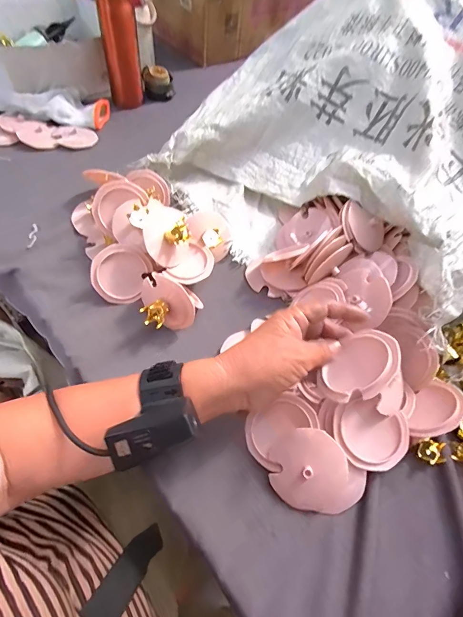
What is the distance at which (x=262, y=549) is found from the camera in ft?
1.054

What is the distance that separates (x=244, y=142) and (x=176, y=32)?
0.773m

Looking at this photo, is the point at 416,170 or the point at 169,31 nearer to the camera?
the point at 416,170

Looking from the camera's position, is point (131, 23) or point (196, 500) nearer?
point (196, 500)

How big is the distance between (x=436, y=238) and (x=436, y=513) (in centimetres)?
29.5

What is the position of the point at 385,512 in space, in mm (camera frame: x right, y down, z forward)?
(151, 201, 340)

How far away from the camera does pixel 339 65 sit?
574 mm

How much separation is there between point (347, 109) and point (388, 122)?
0.243 ft

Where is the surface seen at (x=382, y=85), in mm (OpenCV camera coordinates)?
(248, -365, 568)

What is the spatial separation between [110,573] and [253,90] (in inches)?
27.78

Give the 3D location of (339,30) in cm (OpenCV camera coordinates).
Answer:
(18.9, -48.7, 60.7)

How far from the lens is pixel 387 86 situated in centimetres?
56.7

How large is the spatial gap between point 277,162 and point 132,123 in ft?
1.150

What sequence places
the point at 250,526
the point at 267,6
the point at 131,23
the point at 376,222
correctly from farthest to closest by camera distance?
the point at 267,6, the point at 131,23, the point at 376,222, the point at 250,526

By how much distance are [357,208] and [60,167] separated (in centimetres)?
58.3

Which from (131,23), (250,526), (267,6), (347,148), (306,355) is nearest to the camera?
(306,355)

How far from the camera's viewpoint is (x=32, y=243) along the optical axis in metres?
0.507

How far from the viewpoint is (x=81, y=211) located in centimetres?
55.0

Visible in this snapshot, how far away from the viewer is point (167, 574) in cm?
42.7

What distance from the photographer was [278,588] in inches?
12.00

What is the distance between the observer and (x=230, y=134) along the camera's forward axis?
22.87 inches

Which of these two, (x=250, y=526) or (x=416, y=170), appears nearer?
(x=250, y=526)

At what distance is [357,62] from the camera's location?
0.572 m
